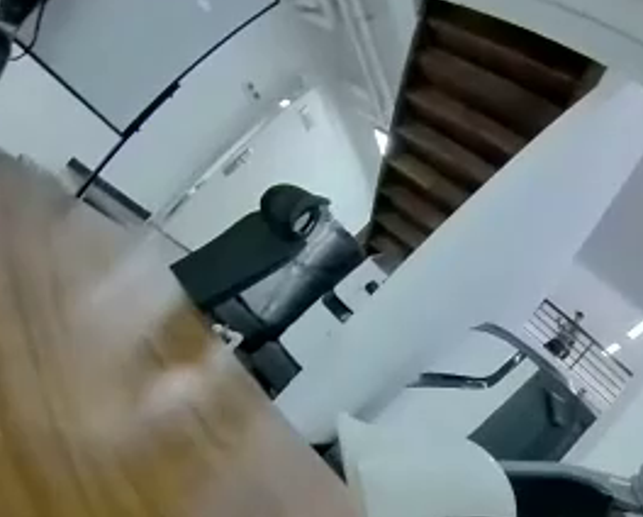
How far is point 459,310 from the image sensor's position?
1.618 metres

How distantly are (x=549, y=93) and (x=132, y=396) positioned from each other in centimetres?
246.0

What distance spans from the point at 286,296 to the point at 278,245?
142.2 cm

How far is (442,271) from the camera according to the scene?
136.4 cm

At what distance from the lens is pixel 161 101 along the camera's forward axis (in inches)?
59.70

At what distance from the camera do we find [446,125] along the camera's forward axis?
2582 mm

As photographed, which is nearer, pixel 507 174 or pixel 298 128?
pixel 507 174

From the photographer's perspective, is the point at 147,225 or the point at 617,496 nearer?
the point at 617,496

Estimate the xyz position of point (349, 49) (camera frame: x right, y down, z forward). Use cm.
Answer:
(18.2, -199.4, 356.6)

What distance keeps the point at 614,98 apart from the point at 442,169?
1446 millimetres

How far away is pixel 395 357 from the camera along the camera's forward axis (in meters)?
1.462

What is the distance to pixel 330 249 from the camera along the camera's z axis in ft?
8.455

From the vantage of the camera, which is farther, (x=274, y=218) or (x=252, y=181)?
(x=252, y=181)

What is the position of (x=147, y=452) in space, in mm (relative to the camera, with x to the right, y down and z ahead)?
(-157, 151, 284)

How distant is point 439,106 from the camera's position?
2.582 m

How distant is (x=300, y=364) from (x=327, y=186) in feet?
9.359

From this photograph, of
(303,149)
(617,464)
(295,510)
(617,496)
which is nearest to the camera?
(617,496)

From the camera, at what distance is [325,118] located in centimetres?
410.0

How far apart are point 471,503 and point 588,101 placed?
1902mm

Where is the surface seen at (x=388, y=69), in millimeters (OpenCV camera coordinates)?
(509, -1685, 3277)

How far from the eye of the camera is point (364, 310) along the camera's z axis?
130.8 centimetres

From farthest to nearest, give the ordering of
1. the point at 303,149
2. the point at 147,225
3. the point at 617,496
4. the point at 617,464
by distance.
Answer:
the point at 303,149 → the point at 147,225 → the point at 617,464 → the point at 617,496

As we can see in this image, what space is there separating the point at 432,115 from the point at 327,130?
1712mm
